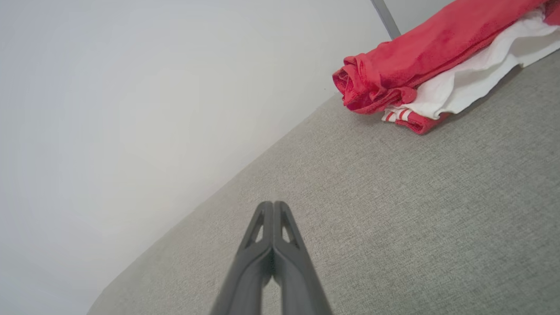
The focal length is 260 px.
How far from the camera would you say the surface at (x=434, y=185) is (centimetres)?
It's 19.2 cm away.
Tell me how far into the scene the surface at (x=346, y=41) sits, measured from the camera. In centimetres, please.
It's 59.1 cm away.
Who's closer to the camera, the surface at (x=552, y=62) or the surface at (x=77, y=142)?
The surface at (x=552, y=62) is closer.
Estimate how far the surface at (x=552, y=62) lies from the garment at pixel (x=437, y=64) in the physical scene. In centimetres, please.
Somewhere around 8.2 cm.
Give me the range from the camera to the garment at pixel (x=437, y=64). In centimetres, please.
The garment at pixel (x=437, y=64) sits about 25.2 cm away.
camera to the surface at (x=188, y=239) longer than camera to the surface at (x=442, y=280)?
Yes
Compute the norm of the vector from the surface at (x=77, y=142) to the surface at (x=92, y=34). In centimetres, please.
Estimated: 23.9 cm.
